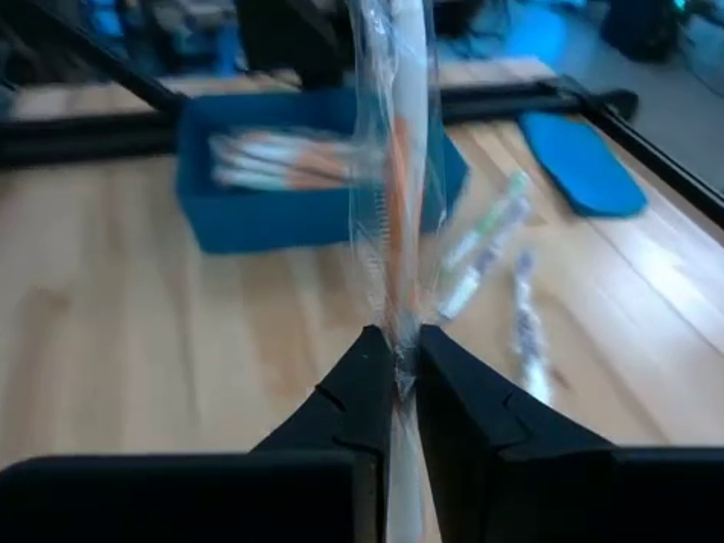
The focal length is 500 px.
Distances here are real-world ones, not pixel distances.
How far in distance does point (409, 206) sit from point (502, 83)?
0.676 meters

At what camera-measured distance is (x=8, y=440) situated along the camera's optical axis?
1.015ft

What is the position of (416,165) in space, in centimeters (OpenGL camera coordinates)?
(1.0, 2.0, -9.5)

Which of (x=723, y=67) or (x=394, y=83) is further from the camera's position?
(x=723, y=67)

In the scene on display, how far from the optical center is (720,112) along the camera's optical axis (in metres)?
2.588

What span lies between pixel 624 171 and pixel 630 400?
0.316 m

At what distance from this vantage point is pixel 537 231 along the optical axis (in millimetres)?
491

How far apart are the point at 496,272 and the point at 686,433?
18.6 cm

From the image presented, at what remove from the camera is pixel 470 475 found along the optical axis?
0.068 m

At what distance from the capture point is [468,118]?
0.636m

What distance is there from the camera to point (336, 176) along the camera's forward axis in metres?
0.478

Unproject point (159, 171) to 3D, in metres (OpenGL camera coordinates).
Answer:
(-0.213, 0.105, -0.521)

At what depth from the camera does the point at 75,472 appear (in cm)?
3.5

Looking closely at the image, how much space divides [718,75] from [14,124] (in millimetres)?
3559

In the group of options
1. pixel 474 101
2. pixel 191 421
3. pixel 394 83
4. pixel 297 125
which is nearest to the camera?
pixel 394 83

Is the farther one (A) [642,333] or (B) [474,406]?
(A) [642,333]

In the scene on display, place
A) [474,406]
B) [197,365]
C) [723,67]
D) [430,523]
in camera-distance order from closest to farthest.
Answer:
[474,406]
[430,523]
[197,365]
[723,67]

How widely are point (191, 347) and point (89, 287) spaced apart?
109mm

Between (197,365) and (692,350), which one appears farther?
(692,350)

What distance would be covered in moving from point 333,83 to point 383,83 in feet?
1.559

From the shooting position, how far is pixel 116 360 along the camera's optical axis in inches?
14.01

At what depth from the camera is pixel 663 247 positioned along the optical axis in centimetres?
48.6

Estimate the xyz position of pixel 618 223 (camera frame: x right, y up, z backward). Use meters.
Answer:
(0.265, 0.050, -0.510)
